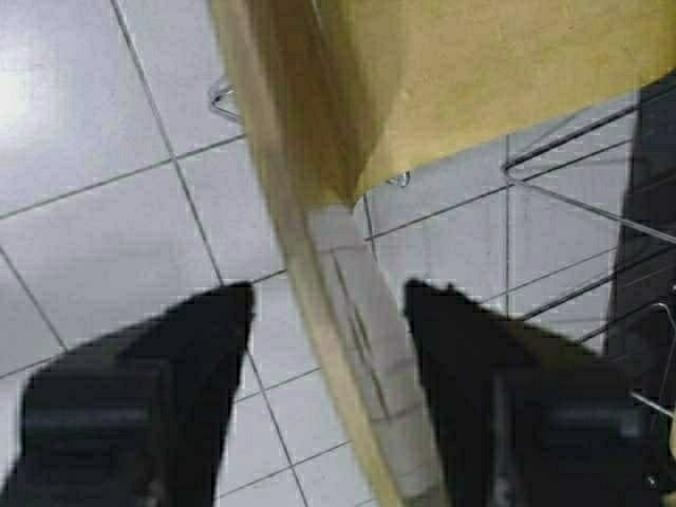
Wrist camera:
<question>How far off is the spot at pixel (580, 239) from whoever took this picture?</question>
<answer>1.402 meters.</answer>
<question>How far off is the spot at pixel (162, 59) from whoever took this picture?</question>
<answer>0.886 meters.</answer>
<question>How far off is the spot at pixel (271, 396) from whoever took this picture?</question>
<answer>1.242 meters.</answer>
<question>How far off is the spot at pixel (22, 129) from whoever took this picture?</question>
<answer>0.873 meters.</answer>
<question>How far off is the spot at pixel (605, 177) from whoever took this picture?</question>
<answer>1.340 meters.</answer>
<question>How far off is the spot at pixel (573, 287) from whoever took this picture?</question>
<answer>1.474 meters.</answer>
